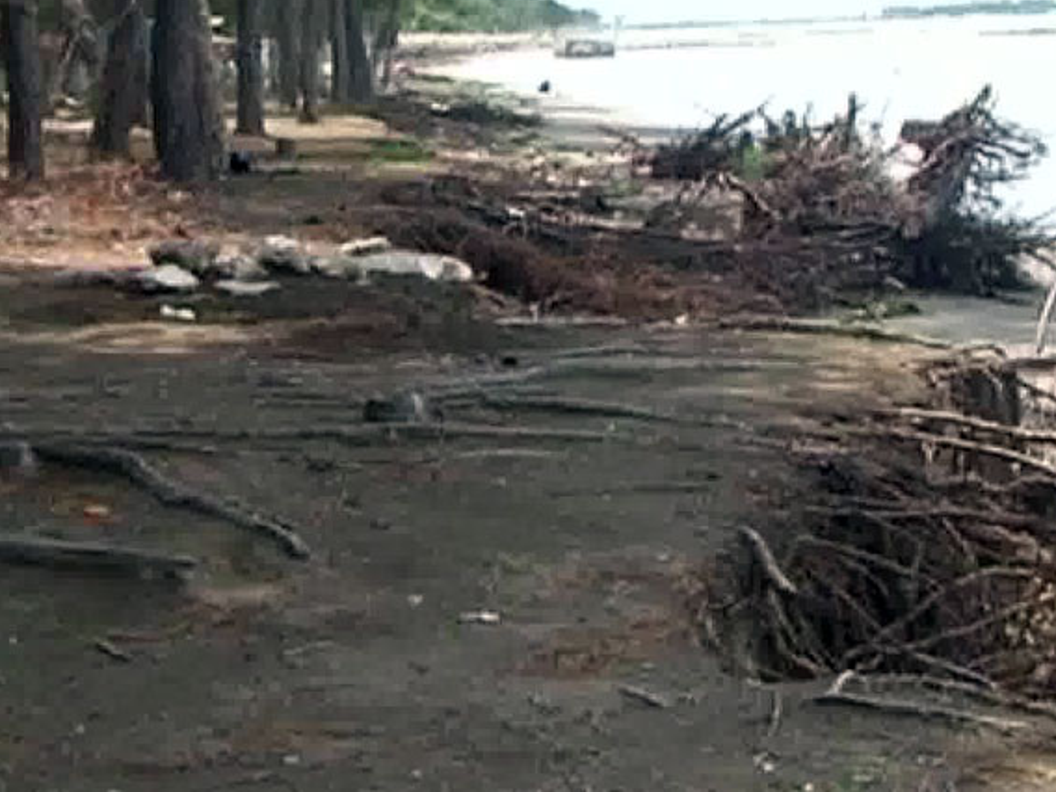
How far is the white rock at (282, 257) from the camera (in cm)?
1556.2
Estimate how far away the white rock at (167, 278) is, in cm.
1425.0
